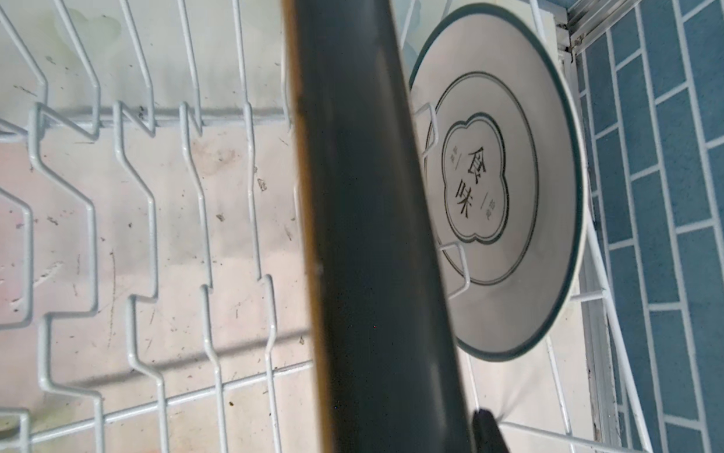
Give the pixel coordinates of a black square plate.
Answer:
[365, 203]

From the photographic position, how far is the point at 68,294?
0.252 m

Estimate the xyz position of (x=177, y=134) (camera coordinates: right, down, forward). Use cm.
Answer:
(-11.5, -5.6, 28.1)

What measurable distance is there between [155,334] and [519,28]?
0.816ft

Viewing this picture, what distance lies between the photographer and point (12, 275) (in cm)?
24.9

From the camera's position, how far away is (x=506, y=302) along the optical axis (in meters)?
0.201

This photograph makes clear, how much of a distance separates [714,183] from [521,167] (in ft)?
0.795

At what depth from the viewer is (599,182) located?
414 mm

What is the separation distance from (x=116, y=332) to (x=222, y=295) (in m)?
0.054

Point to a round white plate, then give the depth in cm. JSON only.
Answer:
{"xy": [499, 203], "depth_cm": 20.4}

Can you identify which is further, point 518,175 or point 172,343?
point 172,343

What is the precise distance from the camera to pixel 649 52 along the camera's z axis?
35.6cm

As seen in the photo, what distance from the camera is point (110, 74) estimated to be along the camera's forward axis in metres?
0.280

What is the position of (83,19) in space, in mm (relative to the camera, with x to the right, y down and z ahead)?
(-171, -123, 283)

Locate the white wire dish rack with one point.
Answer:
[50, 203]

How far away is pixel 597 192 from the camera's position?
41.4cm

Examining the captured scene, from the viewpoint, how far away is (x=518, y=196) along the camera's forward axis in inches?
7.40

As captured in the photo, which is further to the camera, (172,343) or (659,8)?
(659,8)

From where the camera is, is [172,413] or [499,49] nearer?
[499,49]

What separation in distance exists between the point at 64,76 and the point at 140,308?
0.140 meters
